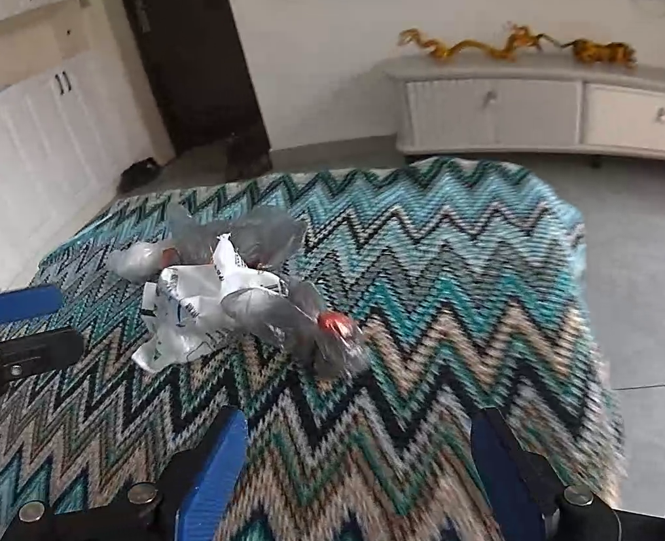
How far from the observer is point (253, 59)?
60.18 inches

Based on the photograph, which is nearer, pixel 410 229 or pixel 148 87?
pixel 410 229

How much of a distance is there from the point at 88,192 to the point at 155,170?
0.458 metres

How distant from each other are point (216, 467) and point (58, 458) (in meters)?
0.222

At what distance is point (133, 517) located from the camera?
0.063 m

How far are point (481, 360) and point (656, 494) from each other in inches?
23.49

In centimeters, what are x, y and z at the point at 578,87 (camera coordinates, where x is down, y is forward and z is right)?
(-61.5, 102.9, 77.4)

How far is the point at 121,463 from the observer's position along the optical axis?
0.664 ft

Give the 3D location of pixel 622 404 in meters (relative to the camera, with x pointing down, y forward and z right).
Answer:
(0.241, 0.586, 0.547)

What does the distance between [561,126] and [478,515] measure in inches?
53.03

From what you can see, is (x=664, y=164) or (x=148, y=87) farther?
(x=148, y=87)

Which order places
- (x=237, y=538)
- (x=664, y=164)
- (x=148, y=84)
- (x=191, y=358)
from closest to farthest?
1. (x=237, y=538)
2. (x=191, y=358)
3. (x=664, y=164)
4. (x=148, y=84)

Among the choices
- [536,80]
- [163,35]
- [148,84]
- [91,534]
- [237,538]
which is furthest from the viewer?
[148,84]

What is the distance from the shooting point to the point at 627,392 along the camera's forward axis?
600 millimetres

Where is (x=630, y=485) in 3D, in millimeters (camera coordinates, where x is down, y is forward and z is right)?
(346, 463, 496)

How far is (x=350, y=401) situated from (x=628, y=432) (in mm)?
653

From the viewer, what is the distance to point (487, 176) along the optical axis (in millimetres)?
361

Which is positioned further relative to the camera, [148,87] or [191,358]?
[148,87]

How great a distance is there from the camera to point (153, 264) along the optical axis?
0.345m

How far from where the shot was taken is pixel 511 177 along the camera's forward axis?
35.1 cm

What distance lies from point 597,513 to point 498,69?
1.319m

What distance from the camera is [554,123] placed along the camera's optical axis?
3.710 ft

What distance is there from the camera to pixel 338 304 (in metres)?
0.270
